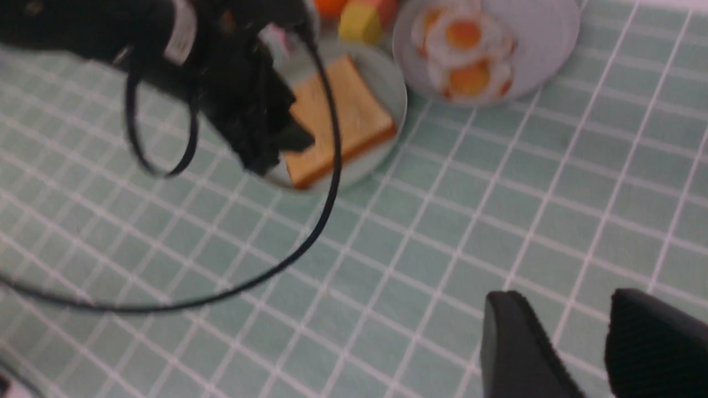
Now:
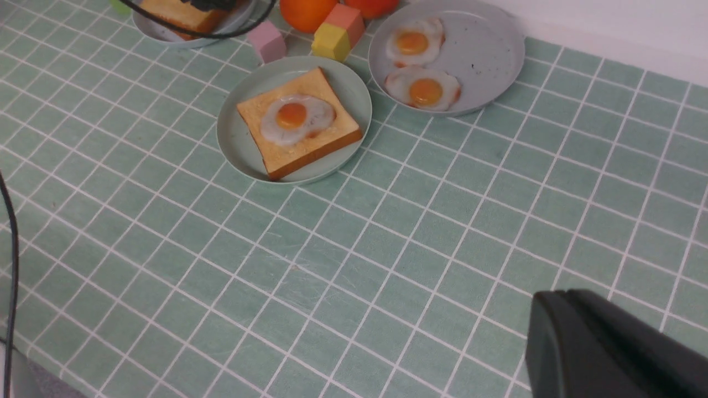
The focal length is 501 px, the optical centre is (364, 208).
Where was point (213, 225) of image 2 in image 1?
[237, 244]
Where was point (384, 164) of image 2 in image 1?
[424, 163]
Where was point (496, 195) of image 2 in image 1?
[564, 193]
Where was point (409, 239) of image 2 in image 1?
[458, 252]
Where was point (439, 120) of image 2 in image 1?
[486, 108]
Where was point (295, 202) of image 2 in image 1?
[324, 214]
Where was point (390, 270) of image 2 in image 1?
[437, 292]
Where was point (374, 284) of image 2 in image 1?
[417, 311]
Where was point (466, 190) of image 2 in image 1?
[525, 189]
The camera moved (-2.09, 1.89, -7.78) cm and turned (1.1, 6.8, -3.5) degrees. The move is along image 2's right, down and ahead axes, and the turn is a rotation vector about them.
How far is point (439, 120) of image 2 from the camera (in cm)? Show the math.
Same point in image 1: (486, 108)
Lens distortion: small
Without the rotation = (486, 108) rotated by (-1.1, -6.8, 3.5) degrees = (430, 126)
Disparity in x = 430 - 439 = -9 px, too small to triangulate
Depth ≈ 59.0 cm
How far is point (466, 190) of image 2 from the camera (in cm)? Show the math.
Same point in image 1: (525, 189)
Lens distortion: small
Without the rotation = (525, 189) rotated by (-1.1, -6.8, 3.5) degrees = (462, 207)
Disparity in y = 207 - 190 = 17 px
Pixels from centre = 207 - 208 = -1 px
Depth = (focal length * move down - pixels from centre * move ahead) / disparity = (501 * 1.89 - (-1) * (-7.78)) / 17 = (946.89 - 7.78) / 17 = 939.11 / 17 = 55.2 cm
